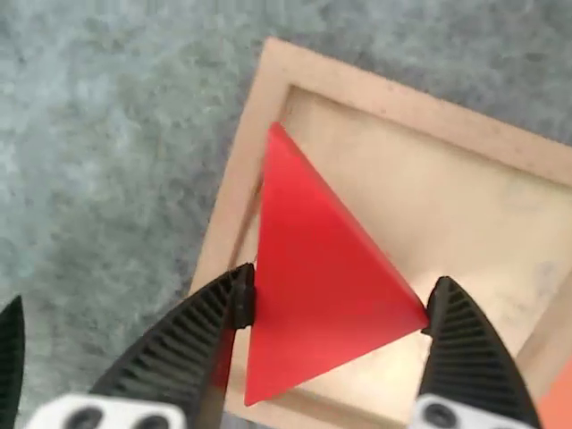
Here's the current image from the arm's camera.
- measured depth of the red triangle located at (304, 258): 10.4 centimeters
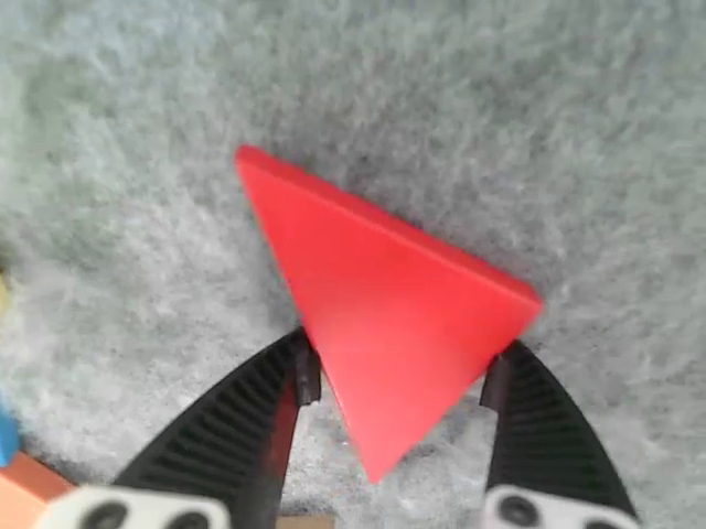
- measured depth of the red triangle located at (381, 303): 10.0 centimeters
